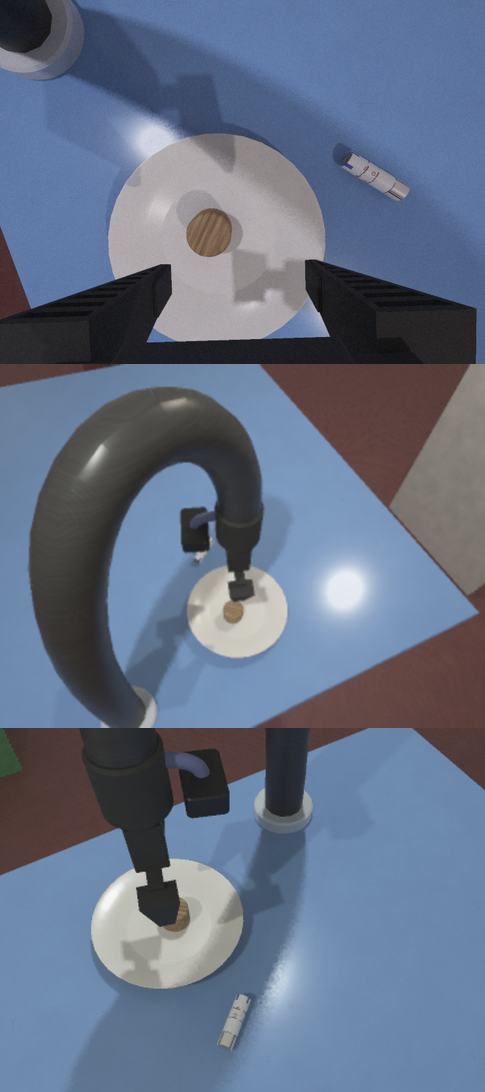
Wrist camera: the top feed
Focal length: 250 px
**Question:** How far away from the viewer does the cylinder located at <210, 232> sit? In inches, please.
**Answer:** 8.5 inches

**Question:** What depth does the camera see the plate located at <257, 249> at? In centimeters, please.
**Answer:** 24.6 centimeters

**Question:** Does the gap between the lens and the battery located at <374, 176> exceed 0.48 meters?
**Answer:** No

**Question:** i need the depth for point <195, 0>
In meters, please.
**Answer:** 0.240 meters

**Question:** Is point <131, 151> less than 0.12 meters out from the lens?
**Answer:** No

